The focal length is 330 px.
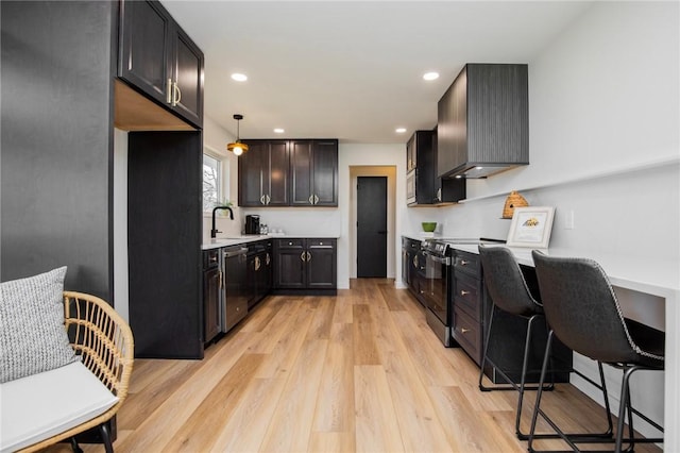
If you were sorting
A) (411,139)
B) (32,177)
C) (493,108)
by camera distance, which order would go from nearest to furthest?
(32,177) → (493,108) → (411,139)

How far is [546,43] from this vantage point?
8.06ft

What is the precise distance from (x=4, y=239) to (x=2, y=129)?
53 cm

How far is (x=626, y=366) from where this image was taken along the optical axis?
3.87ft

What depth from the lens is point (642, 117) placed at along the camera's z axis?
5.64ft

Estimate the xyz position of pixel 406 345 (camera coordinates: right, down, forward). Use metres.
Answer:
(0.58, 1.04, 2.93)

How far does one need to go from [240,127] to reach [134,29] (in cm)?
285

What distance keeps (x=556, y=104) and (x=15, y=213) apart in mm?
3349

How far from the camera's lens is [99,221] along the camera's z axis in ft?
5.22

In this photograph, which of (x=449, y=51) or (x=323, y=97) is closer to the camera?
(x=449, y=51)

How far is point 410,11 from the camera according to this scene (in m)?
2.09

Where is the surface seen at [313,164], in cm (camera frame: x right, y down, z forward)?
(-40, -96, 516)

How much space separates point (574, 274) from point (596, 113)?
1412mm

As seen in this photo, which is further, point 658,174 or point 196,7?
point 196,7

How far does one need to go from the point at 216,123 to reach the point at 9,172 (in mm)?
3005

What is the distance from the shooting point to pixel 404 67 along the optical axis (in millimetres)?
2842

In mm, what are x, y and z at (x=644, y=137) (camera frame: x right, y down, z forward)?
(1554, -453, 1703)

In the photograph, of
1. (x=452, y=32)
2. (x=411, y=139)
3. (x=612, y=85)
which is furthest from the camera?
(x=411, y=139)

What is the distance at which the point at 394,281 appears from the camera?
246 inches

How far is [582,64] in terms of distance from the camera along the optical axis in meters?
2.16

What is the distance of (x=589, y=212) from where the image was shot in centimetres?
207

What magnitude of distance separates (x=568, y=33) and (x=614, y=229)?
1.38m
